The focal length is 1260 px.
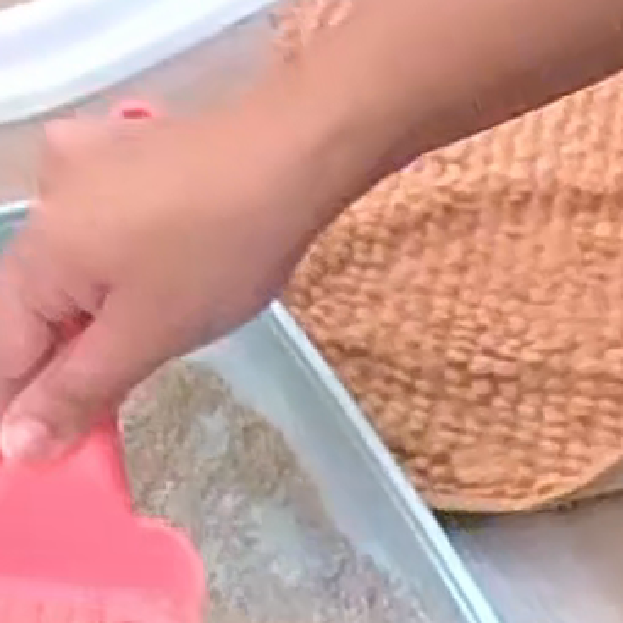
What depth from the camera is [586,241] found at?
61.3 cm

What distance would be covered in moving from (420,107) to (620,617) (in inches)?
11.17

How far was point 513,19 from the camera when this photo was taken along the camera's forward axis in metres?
0.32

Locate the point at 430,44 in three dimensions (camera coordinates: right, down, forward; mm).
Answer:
(31, -68, 320)

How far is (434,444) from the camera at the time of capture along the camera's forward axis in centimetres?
56.0

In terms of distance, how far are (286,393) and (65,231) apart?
21.4 centimetres

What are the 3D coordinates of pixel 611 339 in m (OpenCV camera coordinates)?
(0.139, 0.013, 0.578)

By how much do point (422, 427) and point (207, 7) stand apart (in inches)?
11.22

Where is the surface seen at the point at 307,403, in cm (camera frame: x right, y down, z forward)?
(-0.2, 3.8, 52.3)

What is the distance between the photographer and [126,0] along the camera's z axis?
68.0cm

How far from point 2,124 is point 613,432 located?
0.36m

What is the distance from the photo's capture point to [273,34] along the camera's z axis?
716 millimetres

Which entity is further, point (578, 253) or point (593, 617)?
point (578, 253)

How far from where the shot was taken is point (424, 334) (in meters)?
0.59

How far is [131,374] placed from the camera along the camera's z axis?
0.35m

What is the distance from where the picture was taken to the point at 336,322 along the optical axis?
0.59 metres

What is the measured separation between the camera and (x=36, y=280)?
1.103 feet

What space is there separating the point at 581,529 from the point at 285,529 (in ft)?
0.42

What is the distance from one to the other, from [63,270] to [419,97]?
104mm
